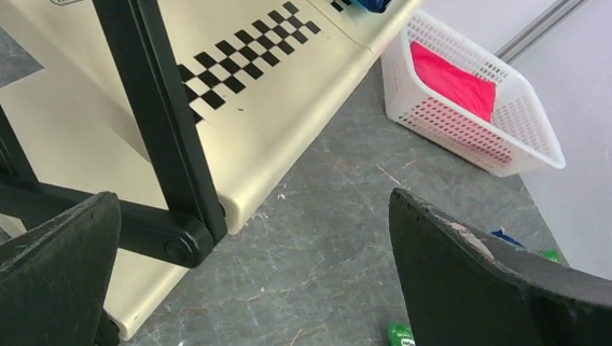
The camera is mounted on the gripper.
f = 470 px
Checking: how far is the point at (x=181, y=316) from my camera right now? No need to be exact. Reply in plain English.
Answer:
Close to 43 cm.
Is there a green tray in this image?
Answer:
No
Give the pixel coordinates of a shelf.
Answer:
(x=151, y=98)
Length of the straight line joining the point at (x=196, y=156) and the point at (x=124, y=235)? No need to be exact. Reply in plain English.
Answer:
It comes to 5 cm.
